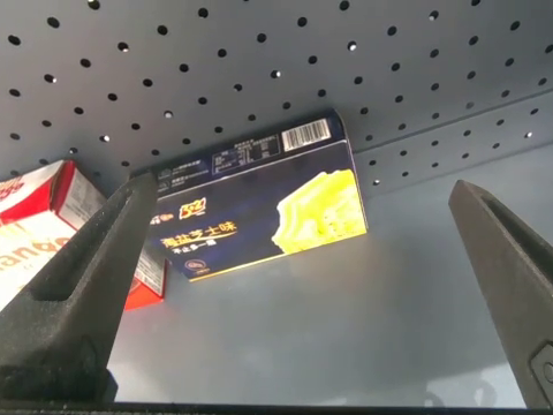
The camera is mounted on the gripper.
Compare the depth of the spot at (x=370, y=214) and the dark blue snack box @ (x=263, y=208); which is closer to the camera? the dark blue snack box @ (x=263, y=208)
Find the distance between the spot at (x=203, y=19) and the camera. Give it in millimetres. 213 mm
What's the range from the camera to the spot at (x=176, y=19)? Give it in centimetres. 21.0 cm
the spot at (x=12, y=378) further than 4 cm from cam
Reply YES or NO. YES
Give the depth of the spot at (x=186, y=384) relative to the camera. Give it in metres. 0.281 m
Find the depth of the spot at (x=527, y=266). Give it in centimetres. 8.5 cm
